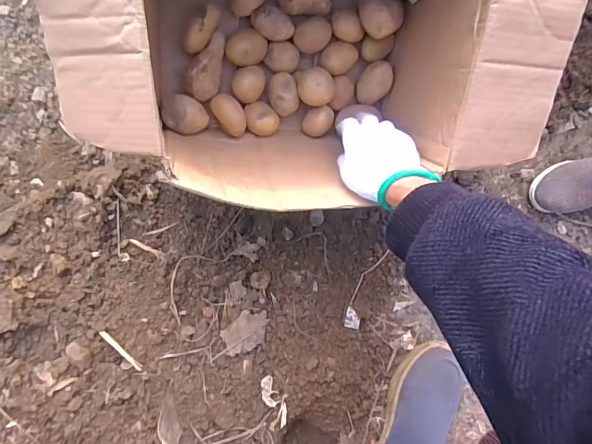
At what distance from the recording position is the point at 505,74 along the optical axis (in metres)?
0.440

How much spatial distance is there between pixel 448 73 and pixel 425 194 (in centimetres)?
19.3

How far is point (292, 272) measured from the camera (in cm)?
62.2

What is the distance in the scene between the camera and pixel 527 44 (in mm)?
431

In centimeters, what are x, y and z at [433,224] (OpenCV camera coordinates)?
(11.7, 0.2, 35.0)

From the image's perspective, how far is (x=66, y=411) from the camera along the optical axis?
553mm

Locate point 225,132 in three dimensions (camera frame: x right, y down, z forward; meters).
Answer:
(-0.105, -0.132, 0.594)

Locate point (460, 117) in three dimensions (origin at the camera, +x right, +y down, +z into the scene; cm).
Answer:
(18.2, -11.6, 45.3)

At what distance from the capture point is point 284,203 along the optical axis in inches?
17.69

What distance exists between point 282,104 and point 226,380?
41.3 centimetres

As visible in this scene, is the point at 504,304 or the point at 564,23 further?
the point at 564,23

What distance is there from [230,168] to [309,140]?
16.0 centimetres

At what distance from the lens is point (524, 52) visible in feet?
1.422

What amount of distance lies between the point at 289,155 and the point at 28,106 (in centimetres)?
38.3

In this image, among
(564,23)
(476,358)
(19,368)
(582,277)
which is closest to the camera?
(582,277)

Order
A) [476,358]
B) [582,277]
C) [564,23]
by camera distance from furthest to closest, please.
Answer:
[564,23]
[476,358]
[582,277]

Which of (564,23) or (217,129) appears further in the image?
(217,129)

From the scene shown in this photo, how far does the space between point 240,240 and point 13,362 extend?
0.346 m

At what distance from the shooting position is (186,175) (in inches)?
16.71

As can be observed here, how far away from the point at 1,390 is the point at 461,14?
753mm

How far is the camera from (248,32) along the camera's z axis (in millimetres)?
567

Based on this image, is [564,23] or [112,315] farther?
[112,315]

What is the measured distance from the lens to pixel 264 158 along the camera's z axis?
574mm
